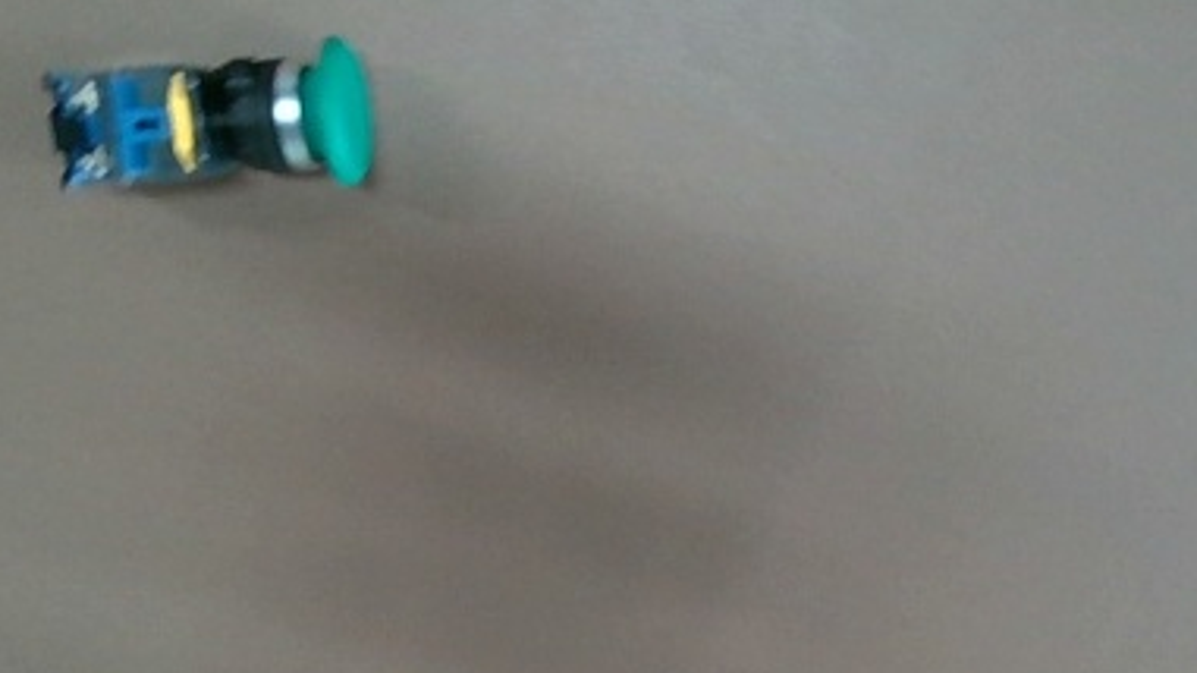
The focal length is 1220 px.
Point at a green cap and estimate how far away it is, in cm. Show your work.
Pixel: (334, 92)
Edge pixels: (329, 39), (343, 183)
Size in pixels = sqrt((343 - 329)^2 + (183 - 39)^2) = 145 px
Physical size ≈ 3.6 cm
Depth = focal length * physical size / size in pixels = 1220 * 3.6 / 145 = 30.3 cm
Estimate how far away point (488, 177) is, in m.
0.35
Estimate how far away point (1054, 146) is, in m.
0.34
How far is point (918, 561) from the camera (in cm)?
38.2
